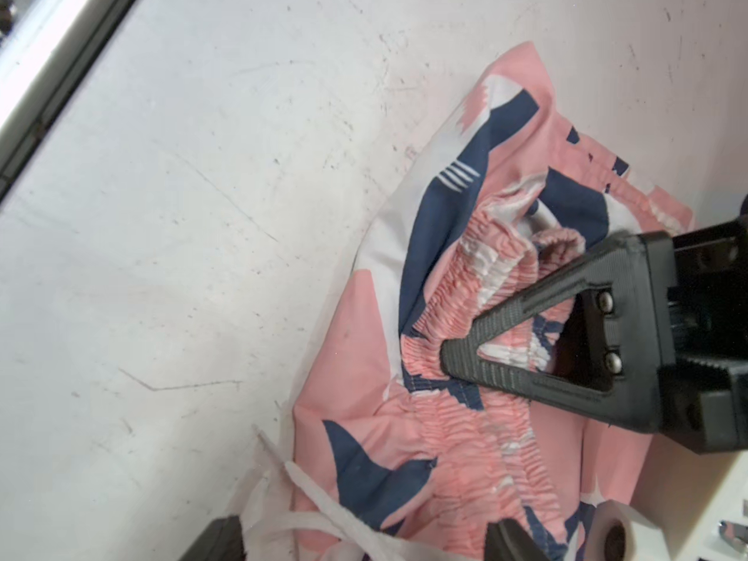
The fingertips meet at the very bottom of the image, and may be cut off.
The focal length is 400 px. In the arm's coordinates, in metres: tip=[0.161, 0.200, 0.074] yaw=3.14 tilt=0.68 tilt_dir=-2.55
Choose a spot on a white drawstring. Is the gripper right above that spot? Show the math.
White drawstring: at (357, 534)
Spot straight below the gripper: (280, 443)
Gap right in the picture ≈ 0.013 m
Gap up in the picture ≈ -0.020 m
Picture right, in the arm's axes = (cos(yaw), sin(yaw)) = (cos(3.14), sin(3.14)) = (-1.000, 0.002)
Picture up, in the arm's axes = (-sin(yaw), cos(yaw)) = (-0.002, -1.000)
Move = gap right × picture right + gap up × picture up = 0.013 × (-1.000, 0.002) + (-0.020) × (-0.002, -1.000) = (-0.013, 0.020) m
Target = tip + move = (0.161, 0.200) + (-0.013, 0.020) = (0.148, 0.220) m
Length of the move = √((-0.013)² + 0.020²) = 0.024 m
Lined up (within 0.02 m)? 0.024 ≥ 0.02, so no
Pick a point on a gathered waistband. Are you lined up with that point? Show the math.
Gathered waistband: at (468, 454)
Spot straight below the gripper: (280, 443)
Gap right in the picture ≈ 0.060 m
Gap up in the picture ≈ -0.005 m
Picture right, in the arm's axes = (cos(yaw), sin(yaw)) = (cos(3.14), sin(3.14)) = (-1.000, 0.002)
Picture up, in the arm's axes = (-sin(yaw), cos(yaw)) = (-0.002, -1.000)
Move = gap right × picture right + gap up × picture up = 0.060 × (-1.000, 0.002) + (-0.005) × (-0.002, -1.000) = (-0.060, 0.005) m
Target = tip + move = (0.161, 0.200) + (-0.060, 0.005) = (0.101, 0.205) m
Length of the move = √((-0.060)² + 0.005²) = 0.060 m
Lined up (within 0.02 m)? 0.060 ≥ 0.02, so no
